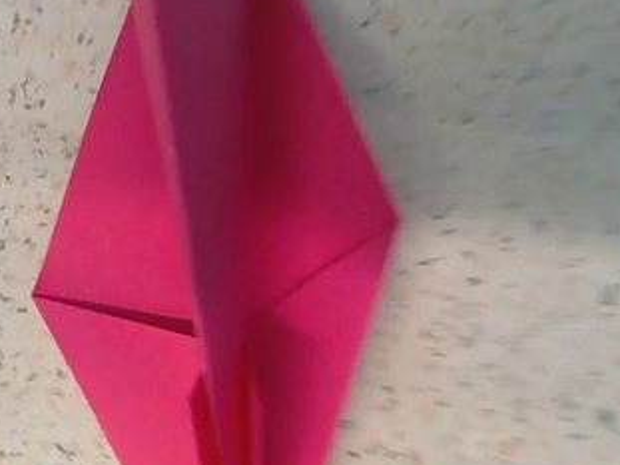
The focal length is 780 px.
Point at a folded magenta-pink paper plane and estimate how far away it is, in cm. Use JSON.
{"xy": [224, 258], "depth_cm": 20.2}
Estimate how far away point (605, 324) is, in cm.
20.7
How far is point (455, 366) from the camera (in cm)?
21.2
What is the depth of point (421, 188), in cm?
21.8
